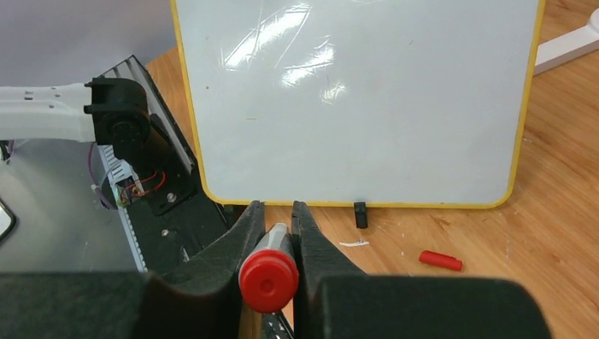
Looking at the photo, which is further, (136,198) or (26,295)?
(136,198)

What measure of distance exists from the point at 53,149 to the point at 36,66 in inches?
6.34

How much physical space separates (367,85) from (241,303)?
1.126 ft

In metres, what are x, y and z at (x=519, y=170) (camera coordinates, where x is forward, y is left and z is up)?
(0.423, -0.254, -0.001)

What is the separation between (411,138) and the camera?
40.2 cm

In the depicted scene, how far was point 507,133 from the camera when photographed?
1.249ft

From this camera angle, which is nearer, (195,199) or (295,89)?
(295,89)

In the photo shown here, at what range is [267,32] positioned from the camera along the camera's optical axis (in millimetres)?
379

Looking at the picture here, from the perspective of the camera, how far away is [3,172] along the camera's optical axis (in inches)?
26.34

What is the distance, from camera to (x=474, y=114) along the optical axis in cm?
38.4

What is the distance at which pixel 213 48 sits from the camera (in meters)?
0.386

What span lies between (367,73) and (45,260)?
1.720 feet

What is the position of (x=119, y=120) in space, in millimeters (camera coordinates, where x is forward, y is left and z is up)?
(447, 223, 60)

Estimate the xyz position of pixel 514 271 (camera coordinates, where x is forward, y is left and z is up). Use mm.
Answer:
(371, -216, -103)

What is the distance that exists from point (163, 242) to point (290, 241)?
0.436 meters

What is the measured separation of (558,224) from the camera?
0.383 metres

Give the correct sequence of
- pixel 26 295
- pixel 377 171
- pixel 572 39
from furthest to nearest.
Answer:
1. pixel 572 39
2. pixel 377 171
3. pixel 26 295

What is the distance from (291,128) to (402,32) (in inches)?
5.99

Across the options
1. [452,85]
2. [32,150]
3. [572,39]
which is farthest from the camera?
[32,150]

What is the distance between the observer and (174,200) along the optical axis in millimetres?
518

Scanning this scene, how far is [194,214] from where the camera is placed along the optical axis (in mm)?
505

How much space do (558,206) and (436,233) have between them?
12.9 centimetres

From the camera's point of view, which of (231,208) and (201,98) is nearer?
(201,98)
